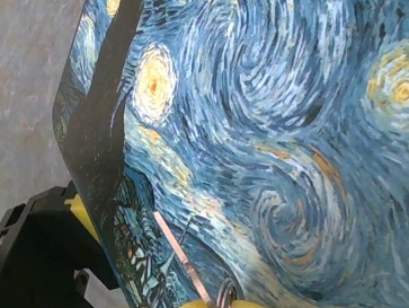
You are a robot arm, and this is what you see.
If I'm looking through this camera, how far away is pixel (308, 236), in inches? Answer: Its depth is about 3.3 inches.
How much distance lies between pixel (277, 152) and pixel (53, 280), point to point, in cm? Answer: roughly 15.8 centimetres
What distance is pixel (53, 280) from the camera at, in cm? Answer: Depth: 21.0 centimetres.
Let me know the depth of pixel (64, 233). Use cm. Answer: About 21.5 centimetres from the camera.
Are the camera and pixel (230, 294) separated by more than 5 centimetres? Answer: yes
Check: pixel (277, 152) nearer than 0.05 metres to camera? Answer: no
